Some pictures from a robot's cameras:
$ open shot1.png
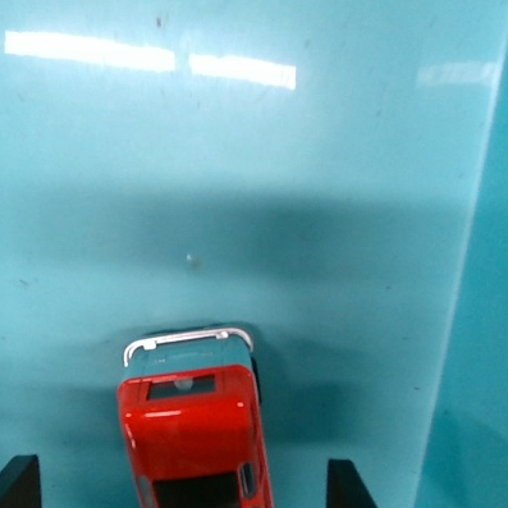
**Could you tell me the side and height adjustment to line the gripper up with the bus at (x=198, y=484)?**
Translate 4 mm right and 3 mm down.

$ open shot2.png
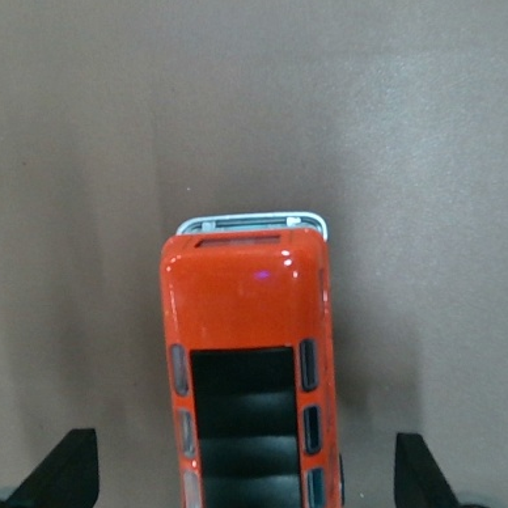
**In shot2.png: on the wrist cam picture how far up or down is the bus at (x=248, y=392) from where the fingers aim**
I'd say 32 mm up.

